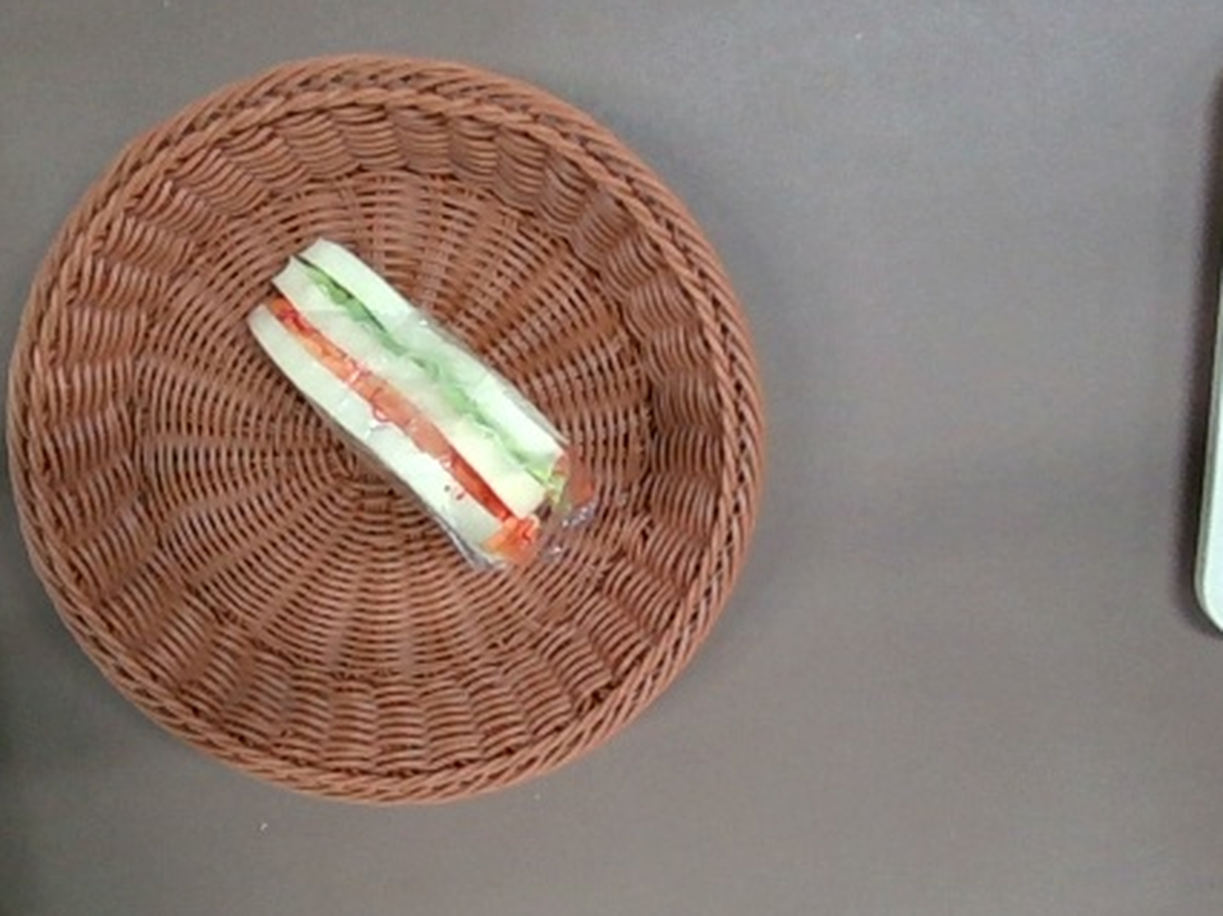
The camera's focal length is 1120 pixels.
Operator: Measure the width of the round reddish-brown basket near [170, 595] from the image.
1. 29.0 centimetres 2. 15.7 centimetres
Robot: 1. 29.0 centimetres
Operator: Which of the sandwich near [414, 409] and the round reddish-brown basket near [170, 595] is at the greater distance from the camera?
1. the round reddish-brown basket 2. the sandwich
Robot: 1. the round reddish-brown basket
